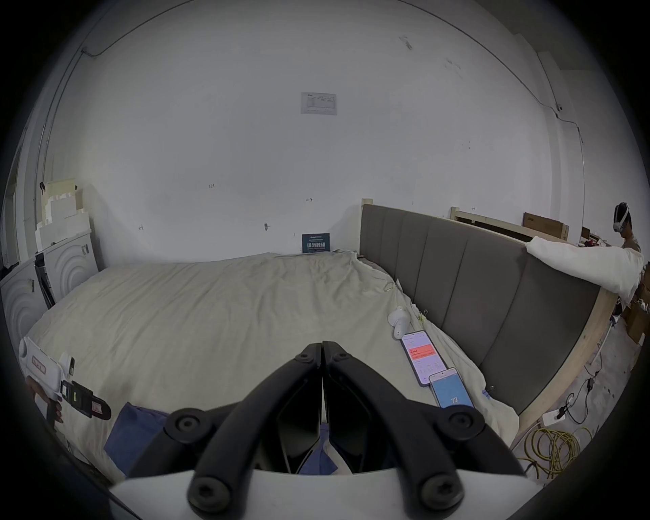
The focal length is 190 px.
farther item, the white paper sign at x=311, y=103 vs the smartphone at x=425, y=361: The white paper sign.
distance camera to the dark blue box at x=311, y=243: 121.8 cm.
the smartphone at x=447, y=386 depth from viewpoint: 29.1 cm.
